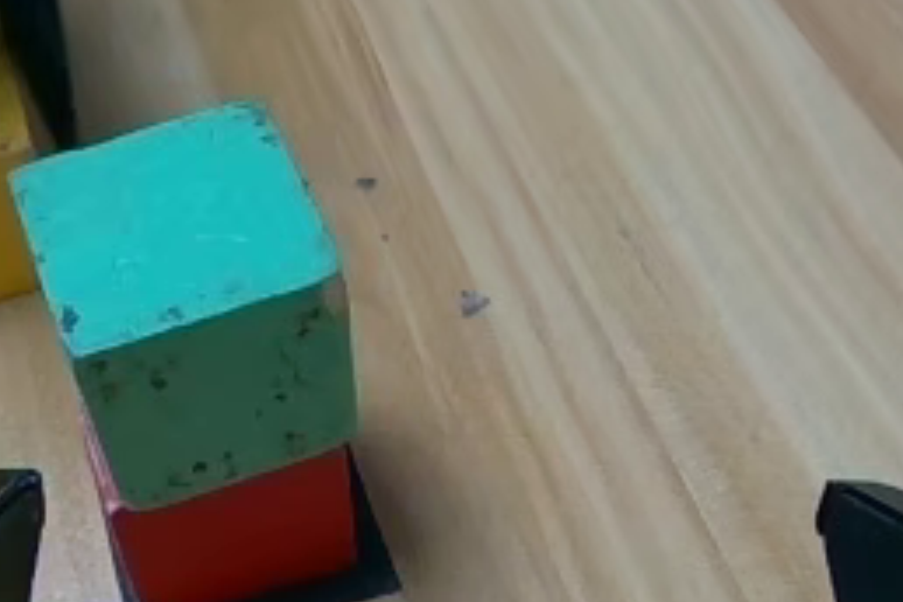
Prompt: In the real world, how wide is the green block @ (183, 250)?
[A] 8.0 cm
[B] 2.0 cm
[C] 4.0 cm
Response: C

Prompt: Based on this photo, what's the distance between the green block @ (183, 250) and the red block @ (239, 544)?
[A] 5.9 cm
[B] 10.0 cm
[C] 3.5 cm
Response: A

